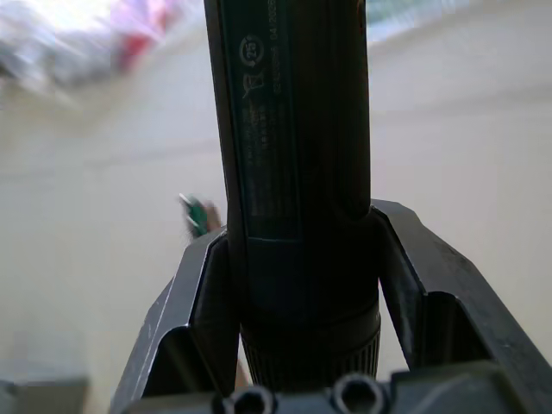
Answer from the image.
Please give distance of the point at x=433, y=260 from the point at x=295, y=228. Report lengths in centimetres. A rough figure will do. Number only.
3
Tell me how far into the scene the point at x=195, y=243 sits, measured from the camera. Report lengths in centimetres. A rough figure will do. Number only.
8
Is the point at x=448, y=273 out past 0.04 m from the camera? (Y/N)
Y
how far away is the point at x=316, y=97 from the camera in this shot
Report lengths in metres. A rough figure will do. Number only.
0.06
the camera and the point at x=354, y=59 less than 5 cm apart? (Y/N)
N
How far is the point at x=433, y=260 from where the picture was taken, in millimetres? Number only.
64
